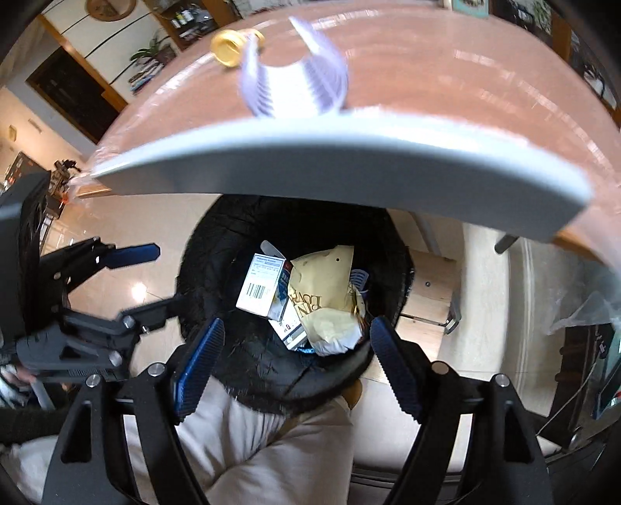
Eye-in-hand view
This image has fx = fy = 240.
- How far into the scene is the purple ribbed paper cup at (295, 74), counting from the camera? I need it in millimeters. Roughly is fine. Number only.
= 110
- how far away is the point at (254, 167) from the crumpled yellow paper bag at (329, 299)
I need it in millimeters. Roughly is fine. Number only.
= 195
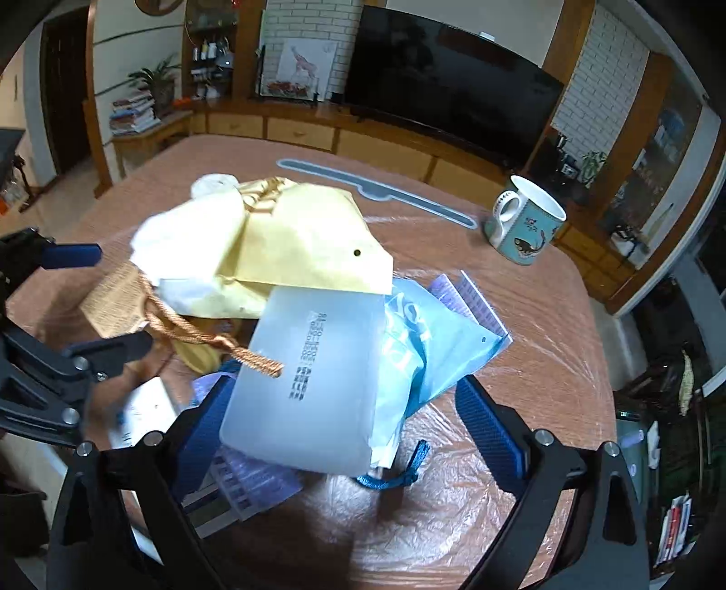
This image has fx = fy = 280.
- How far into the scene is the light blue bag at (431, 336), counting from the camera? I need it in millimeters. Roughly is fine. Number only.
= 141
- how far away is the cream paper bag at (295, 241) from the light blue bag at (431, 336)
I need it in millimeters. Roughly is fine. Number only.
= 83
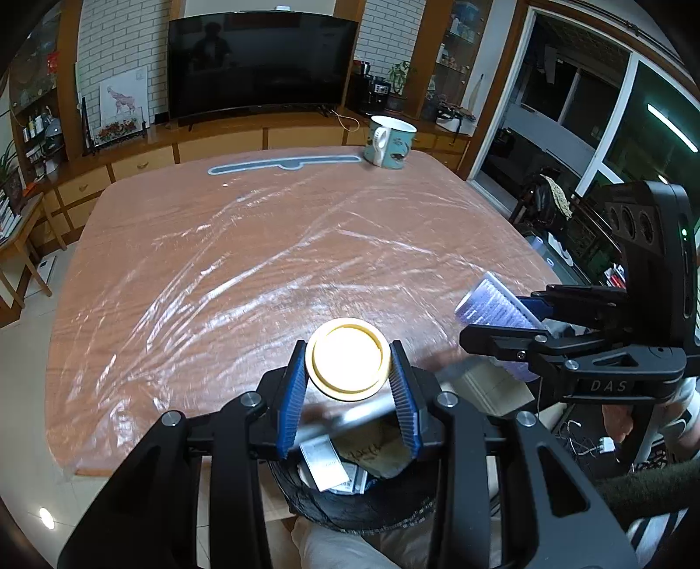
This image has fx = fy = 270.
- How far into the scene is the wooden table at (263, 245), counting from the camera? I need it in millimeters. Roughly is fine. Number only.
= 275
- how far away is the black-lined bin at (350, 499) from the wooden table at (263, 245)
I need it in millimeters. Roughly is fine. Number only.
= 377
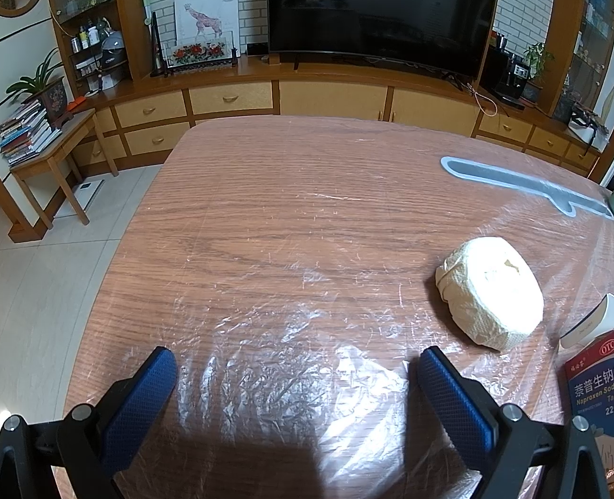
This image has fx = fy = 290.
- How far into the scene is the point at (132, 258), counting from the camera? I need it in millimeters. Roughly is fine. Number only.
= 138
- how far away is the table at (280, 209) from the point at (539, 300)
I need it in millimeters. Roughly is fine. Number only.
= 145
